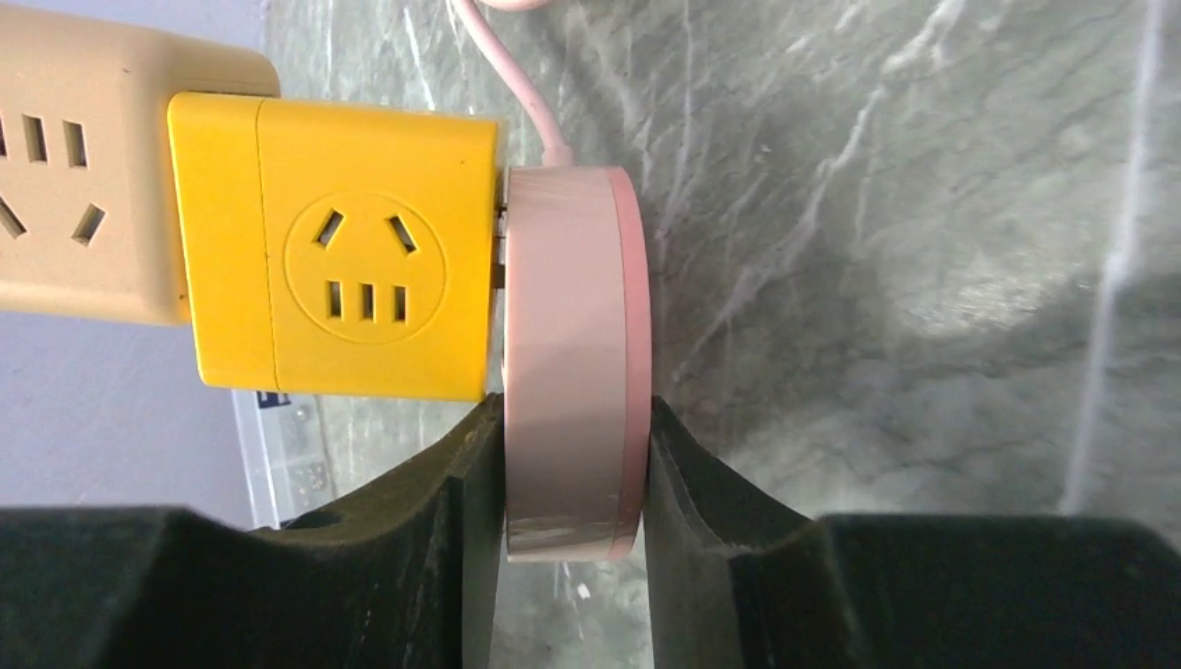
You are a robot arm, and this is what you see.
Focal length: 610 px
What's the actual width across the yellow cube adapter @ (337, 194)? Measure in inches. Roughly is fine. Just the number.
2

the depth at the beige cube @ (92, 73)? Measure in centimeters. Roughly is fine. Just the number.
11

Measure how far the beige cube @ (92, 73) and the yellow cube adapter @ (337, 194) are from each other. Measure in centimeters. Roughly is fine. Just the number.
5

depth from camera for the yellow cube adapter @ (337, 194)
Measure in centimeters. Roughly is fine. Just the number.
11

